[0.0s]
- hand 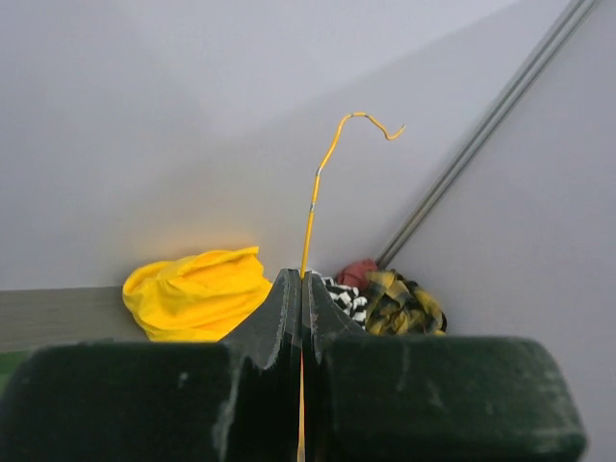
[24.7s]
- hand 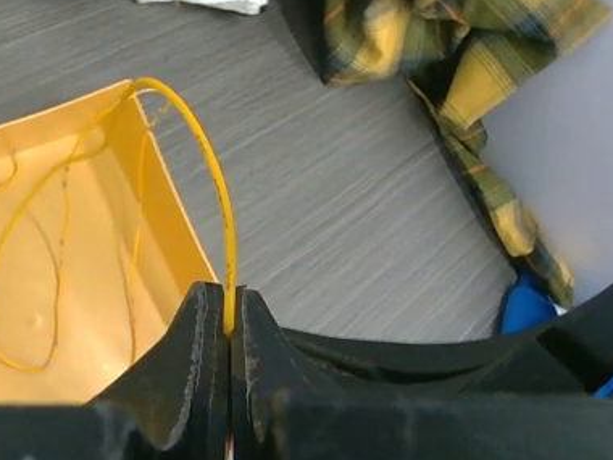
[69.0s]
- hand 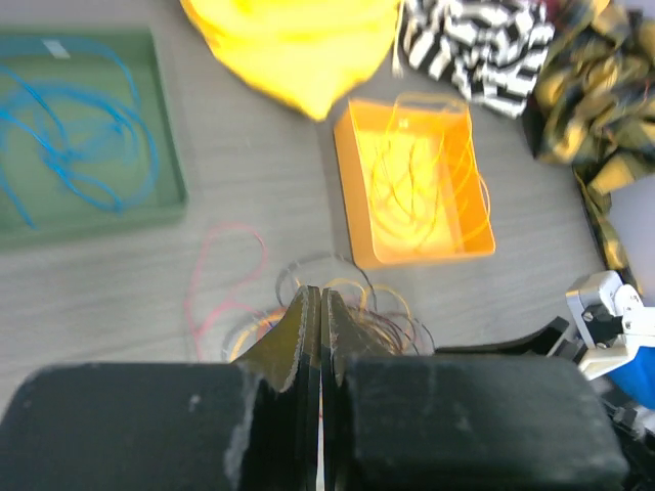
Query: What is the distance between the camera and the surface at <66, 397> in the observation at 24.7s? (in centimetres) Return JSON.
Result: {"result_cm": 34.9}
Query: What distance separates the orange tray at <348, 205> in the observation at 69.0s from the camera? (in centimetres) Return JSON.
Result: {"result_cm": 51.1}
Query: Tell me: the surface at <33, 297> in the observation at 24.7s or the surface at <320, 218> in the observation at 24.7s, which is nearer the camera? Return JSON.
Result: {"result": "surface at <33, 297> in the observation at 24.7s"}
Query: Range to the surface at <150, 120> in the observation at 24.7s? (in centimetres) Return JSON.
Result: {"result_cm": 41.8}
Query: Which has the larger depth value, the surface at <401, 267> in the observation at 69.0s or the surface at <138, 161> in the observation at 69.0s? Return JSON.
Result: {"result": "surface at <401, 267> in the observation at 69.0s"}
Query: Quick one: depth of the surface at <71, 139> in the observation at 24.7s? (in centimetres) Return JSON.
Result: {"result_cm": 38.2}
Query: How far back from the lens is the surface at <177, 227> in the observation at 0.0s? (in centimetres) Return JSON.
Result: {"result_cm": 74.2}
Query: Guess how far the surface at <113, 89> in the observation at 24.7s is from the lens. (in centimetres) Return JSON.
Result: {"result_cm": 33.8}
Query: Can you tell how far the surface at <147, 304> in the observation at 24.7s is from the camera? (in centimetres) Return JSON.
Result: {"result_cm": 38.8}
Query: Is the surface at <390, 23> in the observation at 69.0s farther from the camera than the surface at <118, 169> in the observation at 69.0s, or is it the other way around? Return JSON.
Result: {"result": "surface at <390, 23> in the observation at 69.0s"}
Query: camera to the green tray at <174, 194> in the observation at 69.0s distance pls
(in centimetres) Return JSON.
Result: {"result_cm": 44.2}
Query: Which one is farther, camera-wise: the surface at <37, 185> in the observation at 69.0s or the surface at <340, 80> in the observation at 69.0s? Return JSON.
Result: {"result": "surface at <340, 80> in the observation at 69.0s"}
